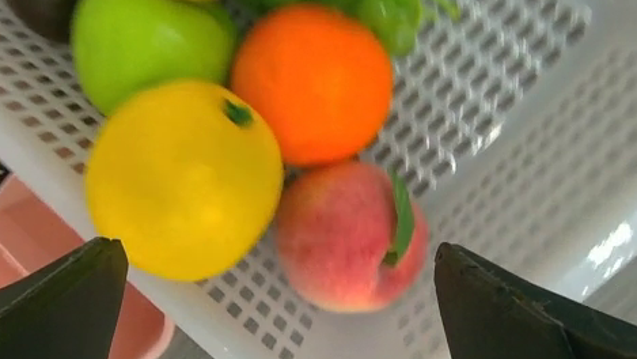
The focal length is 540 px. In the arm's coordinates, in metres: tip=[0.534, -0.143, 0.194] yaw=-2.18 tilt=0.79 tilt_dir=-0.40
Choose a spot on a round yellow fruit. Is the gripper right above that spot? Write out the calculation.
Round yellow fruit: pixel (185, 167)
Going straight down, the gripper lands at: (321, 203)
Offset right in the image ~ -0.042 m
Offset up in the image ~ 0.020 m
Image right, in the arm's axes = (cos(yaw), sin(yaw)) = (cos(-2.18), sin(-2.18)) = (-0.572, -0.820)
Image up, in the arm's axes = (-sin(yaw), cos(yaw)) = (0.820, -0.572)
Move = offset right * image right + offset up * image up = -0.042 * (-0.572, -0.820) + 0.020 * (0.820, -0.572) = (0.040, 0.023) m
Target = tip + move = (0.534, -0.143) + (0.040, 0.023) = (0.574, -0.120) m
Distance to move = sqrt(0.040**2 + 0.023**2) = 0.046 m
Lined up (within 0.02 m)? 0.046 >= 0.02, so no
